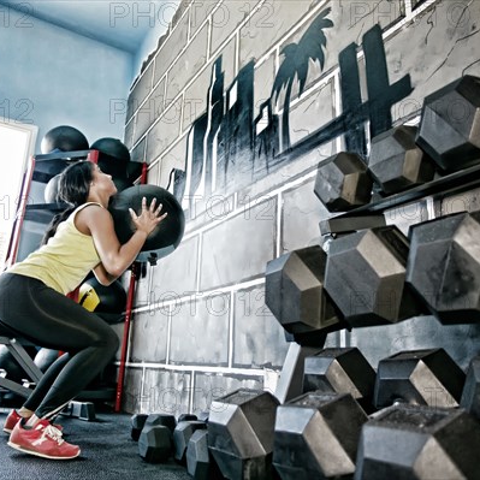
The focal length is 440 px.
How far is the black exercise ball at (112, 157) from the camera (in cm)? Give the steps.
Edge pixels: (113, 137), (113, 178)
Physical size ≈ 26.4 cm
Size in pixels = 178 - 137 = 41 px
Depth = focal length · physical size / size in pixels = 440 · 26.4 / 41 = 283.3 cm
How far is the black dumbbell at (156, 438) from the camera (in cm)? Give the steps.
Edge pixels: (156, 413), (156, 463)
Physical size ≈ 12.7 cm
Size in pixels = 463 - 413 = 50 px
Depth = focal length · physical size / size in pixels = 440 · 12.7 / 50 = 111.8 cm
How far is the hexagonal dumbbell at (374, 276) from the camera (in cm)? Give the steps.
Edge pixels: (358, 230), (383, 325)
Physical size ≈ 14.1 cm
Size in pixels = √((383 - 358)² + (325 - 230)²) = 98 px
Depth = focal length · physical size / size in pixels = 440 · 14.1 / 98 = 63.3 cm
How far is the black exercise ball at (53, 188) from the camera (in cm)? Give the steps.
Edge pixels: (56, 174), (52, 203)
Physical size ≈ 18.5 cm
Size in pixels = √((56 - 52)² + (203 - 174)²) = 29 px
Depth = focal length · physical size / size in pixels = 440 · 18.5 / 29 = 280.7 cm
